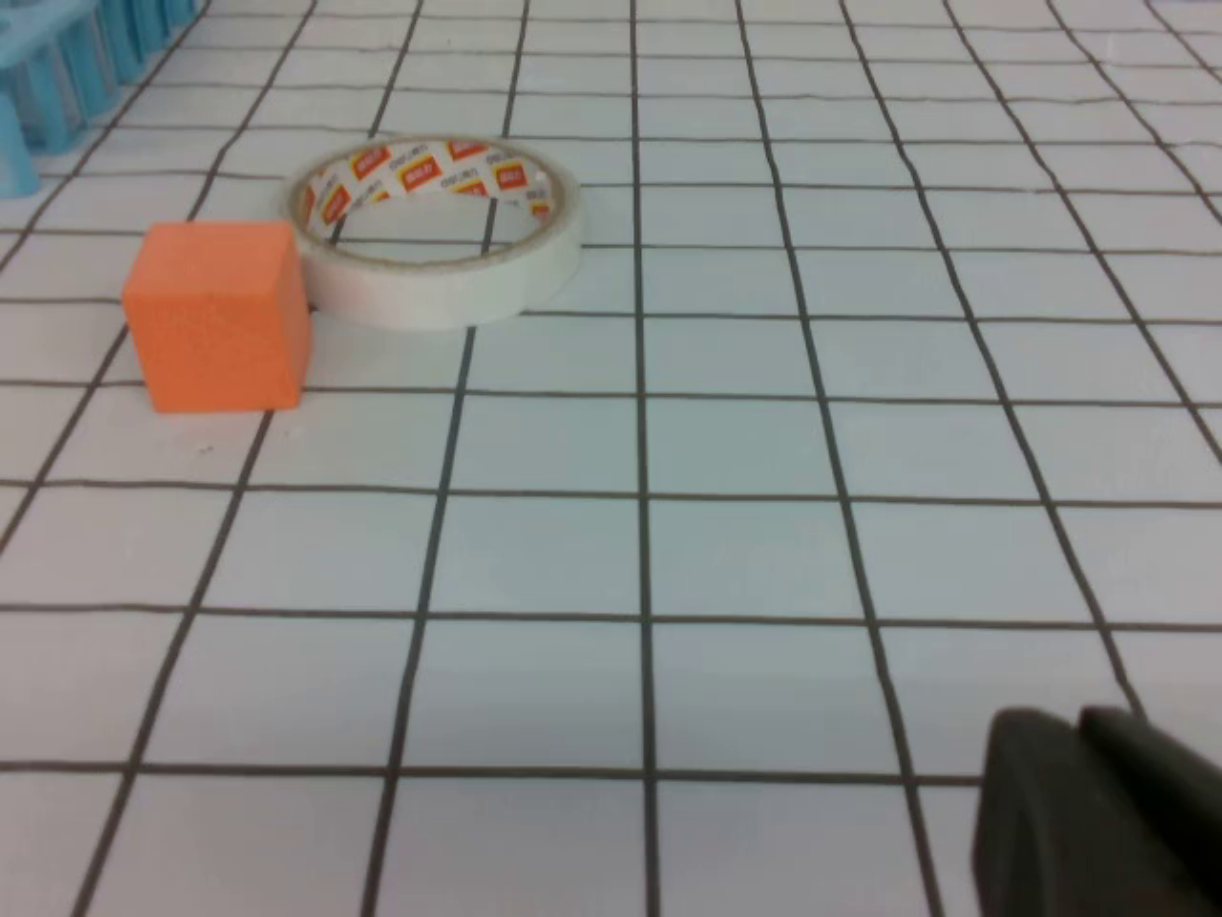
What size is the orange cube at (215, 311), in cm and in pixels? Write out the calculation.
Actual size ≈ 4.5 cm
Edge pixels: (213, 223), (219, 408)
Size in pixels = sqrt((219 - 213)^2 + (408 - 223)^2) = 185 px
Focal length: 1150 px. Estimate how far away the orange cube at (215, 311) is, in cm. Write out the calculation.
Distance = focal length * actual size / size in pixels = 1150 * 4.5 / 185 = 28.0 cm
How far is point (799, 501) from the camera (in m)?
0.267
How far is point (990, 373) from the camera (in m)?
0.306
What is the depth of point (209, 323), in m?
0.267
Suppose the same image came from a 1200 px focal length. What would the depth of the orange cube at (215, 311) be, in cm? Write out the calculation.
Distance = focal length * actual size / size in pixels = 1200 * 4.5 / 185 = 29.2 cm
